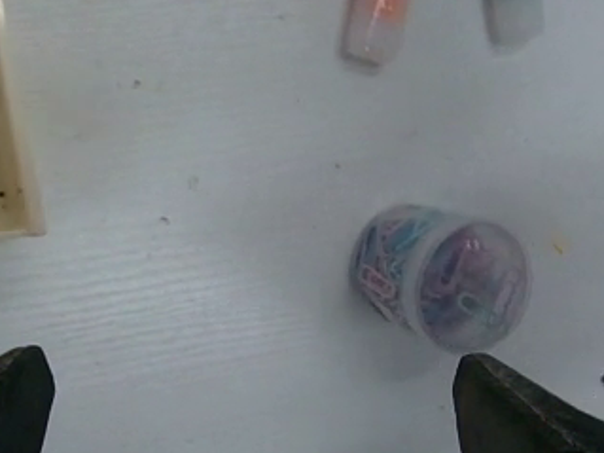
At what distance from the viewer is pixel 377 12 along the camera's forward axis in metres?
0.320

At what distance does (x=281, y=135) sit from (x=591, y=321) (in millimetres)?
212

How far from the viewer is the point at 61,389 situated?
11.81 inches

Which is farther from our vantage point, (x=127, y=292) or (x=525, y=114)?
(x=525, y=114)

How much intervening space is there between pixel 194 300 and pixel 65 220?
6.4cm

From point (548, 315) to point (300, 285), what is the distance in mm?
148

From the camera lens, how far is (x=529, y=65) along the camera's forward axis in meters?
0.370

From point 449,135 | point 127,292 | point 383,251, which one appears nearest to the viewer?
point 127,292

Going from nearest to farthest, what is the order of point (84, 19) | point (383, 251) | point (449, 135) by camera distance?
point (84, 19), point (383, 251), point (449, 135)

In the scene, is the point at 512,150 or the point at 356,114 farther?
the point at 512,150

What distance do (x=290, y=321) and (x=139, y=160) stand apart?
100 mm

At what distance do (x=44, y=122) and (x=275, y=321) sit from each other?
0.426ft

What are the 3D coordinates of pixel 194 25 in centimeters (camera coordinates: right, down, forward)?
(-4.3, -8.0, 30.2)

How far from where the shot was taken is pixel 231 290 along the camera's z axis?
0.324 metres

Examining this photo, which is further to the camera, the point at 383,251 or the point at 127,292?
the point at 383,251

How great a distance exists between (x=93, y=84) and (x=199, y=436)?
0.158 m

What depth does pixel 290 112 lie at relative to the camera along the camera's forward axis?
1.062 feet

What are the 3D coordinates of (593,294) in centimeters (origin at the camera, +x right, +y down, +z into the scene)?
(16.0, 3.8, 41.0)

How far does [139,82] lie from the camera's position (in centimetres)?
29.6

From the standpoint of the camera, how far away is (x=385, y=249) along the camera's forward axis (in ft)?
1.074

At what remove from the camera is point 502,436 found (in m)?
0.117

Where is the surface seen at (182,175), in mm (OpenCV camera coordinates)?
(-49, -21, 308)

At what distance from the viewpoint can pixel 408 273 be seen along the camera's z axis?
0.305 m
